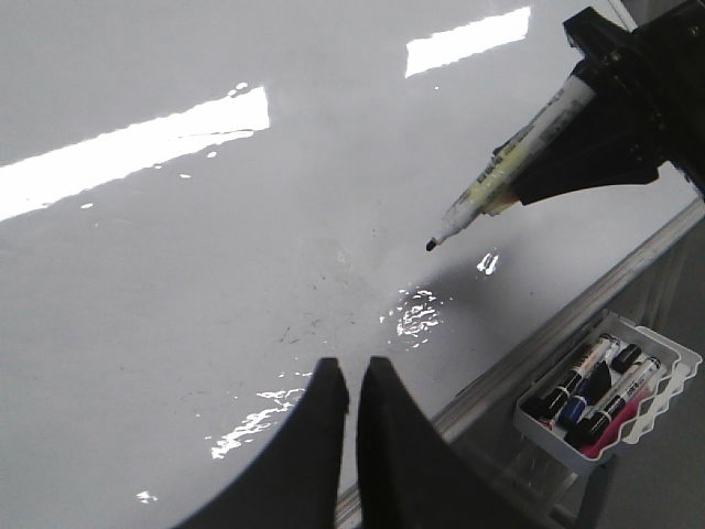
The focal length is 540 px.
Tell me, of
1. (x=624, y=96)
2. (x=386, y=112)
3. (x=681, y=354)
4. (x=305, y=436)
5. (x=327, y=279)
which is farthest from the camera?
(x=681, y=354)

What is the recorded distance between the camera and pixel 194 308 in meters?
0.285

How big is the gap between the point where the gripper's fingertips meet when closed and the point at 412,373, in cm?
22.0

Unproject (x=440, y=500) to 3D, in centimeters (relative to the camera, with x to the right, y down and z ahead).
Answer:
(1.1, 3.1, 6.6)

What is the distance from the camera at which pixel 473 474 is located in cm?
7.4

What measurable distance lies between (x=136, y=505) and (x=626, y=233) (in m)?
0.432

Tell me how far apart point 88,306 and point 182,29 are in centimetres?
17.8

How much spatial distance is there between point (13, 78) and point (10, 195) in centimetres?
6.4

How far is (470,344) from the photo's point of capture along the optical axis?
0.356 m

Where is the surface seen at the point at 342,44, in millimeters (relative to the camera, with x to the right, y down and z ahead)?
(-8, -142, 392)

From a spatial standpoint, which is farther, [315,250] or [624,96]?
[315,250]

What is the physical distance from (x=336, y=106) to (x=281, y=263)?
0.124 m

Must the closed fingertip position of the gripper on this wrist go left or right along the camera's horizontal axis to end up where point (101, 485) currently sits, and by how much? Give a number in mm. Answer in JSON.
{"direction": "left", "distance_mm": 111}

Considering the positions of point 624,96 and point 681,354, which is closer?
point 624,96

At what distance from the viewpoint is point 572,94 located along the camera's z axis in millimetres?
277

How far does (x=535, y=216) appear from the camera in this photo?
0.430 meters

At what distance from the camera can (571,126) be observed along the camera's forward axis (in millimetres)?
282

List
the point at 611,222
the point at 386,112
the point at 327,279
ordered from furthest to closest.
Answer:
the point at 611,222 → the point at 386,112 → the point at 327,279

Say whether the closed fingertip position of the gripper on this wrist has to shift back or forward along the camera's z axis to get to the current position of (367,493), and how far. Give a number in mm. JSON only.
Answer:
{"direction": "back", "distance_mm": 23}

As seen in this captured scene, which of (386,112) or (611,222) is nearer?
(386,112)

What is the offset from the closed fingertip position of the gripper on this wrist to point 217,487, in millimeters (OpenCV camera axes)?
(-65, 84, 146)

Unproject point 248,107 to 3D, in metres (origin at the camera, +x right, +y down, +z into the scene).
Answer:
(-0.065, -0.084, 0.339)

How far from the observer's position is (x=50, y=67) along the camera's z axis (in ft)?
0.947

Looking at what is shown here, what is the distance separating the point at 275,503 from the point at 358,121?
333 mm

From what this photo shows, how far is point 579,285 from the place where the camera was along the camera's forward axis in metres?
0.432

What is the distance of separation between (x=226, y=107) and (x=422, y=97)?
0.156 metres

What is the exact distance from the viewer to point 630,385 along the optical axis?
0.562 meters
